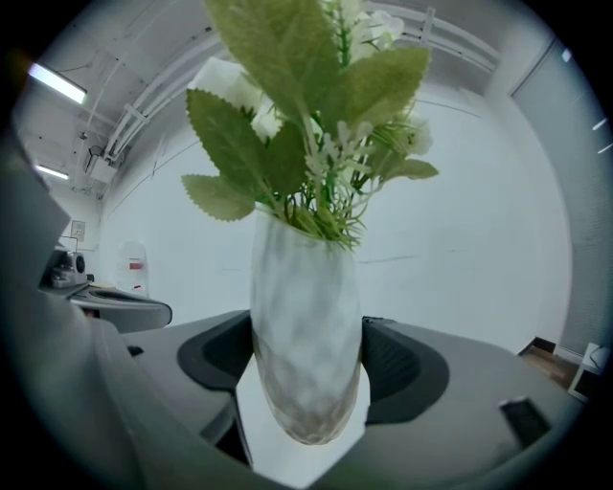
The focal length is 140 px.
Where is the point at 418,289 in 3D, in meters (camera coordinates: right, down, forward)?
(0.533, 0.220, 0.582)

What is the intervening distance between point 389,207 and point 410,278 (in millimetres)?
364

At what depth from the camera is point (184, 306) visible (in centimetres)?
83.3

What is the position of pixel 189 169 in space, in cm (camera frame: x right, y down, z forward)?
(-107.4, -67.4, 101.1)

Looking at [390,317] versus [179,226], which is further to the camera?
[179,226]

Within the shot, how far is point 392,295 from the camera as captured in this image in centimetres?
60.7

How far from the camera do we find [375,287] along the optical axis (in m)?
0.627

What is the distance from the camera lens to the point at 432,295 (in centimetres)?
56.1

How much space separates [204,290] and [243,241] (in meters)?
0.446

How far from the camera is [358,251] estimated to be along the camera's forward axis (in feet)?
2.186

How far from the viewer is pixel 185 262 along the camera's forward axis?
872mm

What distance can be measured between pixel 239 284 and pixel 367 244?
0.715 meters

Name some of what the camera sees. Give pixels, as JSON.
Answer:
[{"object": "white textured vase", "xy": [307, 344]}]

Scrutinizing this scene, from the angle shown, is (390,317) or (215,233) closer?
(390,317)

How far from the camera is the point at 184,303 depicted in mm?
834

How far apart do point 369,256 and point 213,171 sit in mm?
1217

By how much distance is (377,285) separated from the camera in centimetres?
62.7

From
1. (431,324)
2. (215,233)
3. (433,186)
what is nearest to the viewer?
(431,324)
